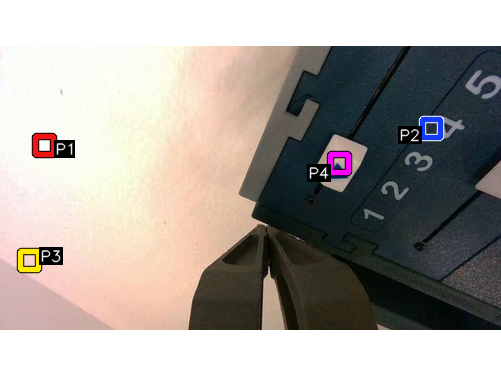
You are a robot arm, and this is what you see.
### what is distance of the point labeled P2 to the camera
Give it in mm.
87 millimeters

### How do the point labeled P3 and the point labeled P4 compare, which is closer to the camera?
the point labeled P4

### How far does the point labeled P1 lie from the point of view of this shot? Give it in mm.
251 millimeters

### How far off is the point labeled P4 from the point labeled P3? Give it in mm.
470 millimeters

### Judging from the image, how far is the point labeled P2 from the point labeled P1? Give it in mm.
313 millimeters

